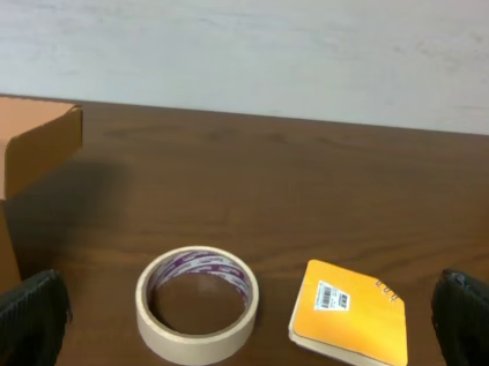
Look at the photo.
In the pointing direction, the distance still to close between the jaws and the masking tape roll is 15.0 cm.
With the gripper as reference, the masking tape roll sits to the left.
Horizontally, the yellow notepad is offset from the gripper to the right.
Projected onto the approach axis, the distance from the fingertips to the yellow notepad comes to 13.5 cm.
